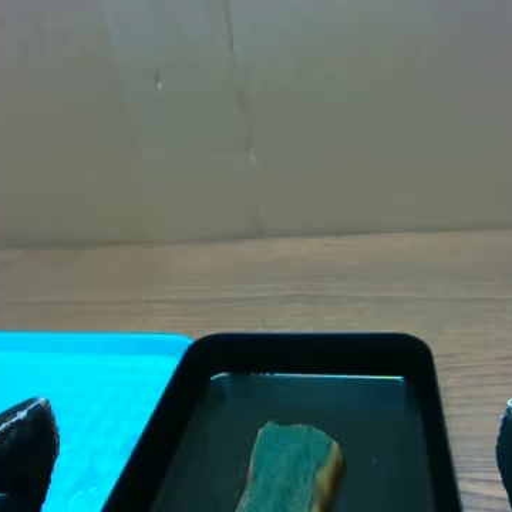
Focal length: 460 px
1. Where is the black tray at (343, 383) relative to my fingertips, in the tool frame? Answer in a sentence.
It's 53 mm to the right, 171 mm down and 216 mm forward in the gripper's frame.
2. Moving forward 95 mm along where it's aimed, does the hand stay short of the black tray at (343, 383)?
yes
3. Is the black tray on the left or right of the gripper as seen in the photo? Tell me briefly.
Right, judging by the image.
